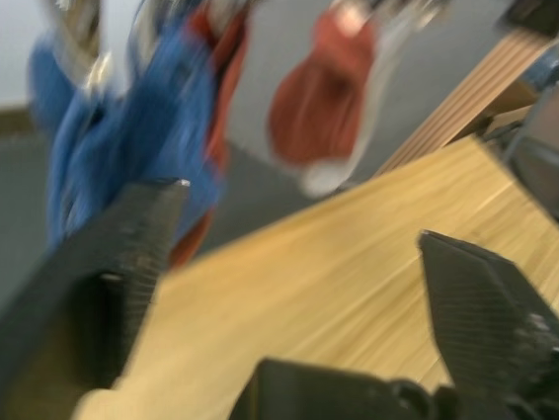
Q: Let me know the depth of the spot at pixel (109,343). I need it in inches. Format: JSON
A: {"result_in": 2.6}
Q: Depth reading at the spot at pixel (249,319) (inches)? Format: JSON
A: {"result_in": 12.1}
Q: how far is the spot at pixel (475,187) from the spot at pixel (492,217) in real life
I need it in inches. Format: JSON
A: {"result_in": 1.8}
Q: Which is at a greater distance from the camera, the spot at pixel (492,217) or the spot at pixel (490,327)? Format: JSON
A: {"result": "spot at pixel (492,217)"}
